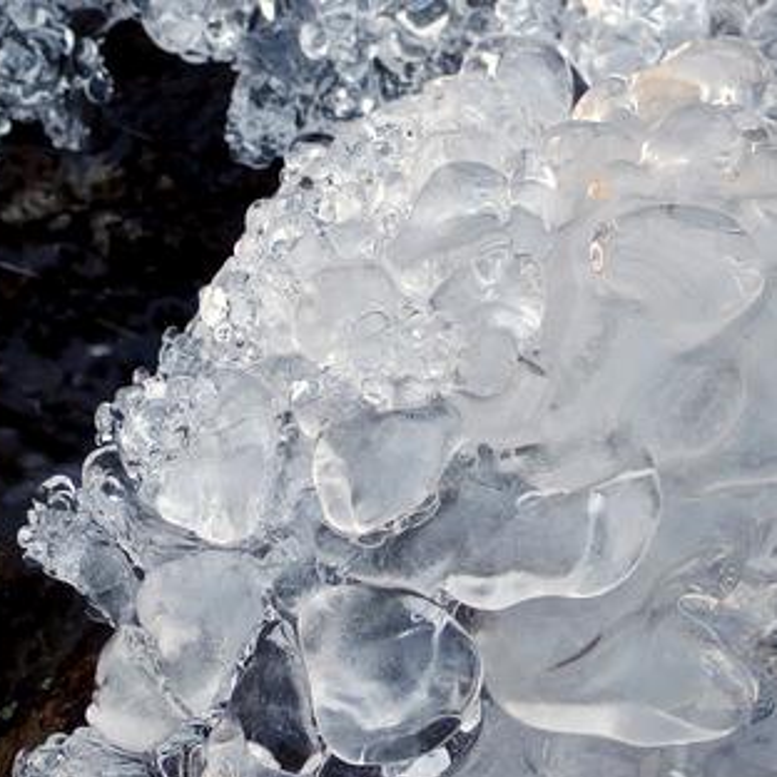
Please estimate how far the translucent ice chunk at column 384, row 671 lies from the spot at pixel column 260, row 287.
~12.2 cm
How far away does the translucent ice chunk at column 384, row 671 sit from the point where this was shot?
~70.3 cm
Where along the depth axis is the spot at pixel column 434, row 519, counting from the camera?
~71.0 cm
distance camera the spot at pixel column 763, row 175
~74.3 cm
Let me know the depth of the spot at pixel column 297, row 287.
~77.1 cm
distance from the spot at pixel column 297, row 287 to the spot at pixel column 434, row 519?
~8.8 cm
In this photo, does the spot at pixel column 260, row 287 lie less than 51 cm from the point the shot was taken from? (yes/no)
no
